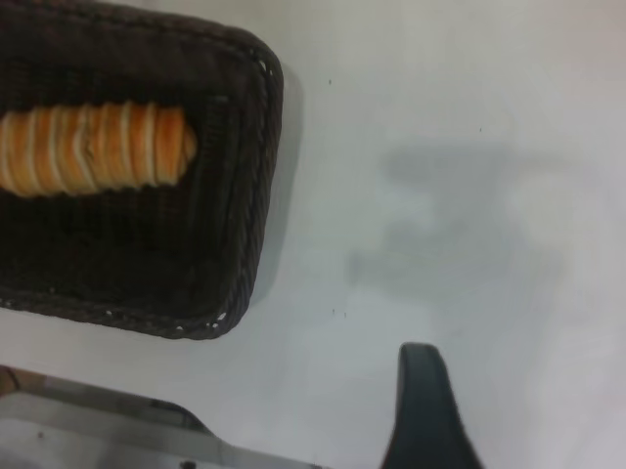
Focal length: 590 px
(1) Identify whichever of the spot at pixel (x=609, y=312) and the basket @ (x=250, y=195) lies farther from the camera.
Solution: The spot at pixel (x=609, y=312)
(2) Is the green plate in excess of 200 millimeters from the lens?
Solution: No green plate in view, so I can't say.
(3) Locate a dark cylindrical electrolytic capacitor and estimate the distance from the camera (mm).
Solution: I'd need a view that shows the dark cylindrical electrolytic capacitor, and this one doesn't.
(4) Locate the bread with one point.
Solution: (x=98, y=149)
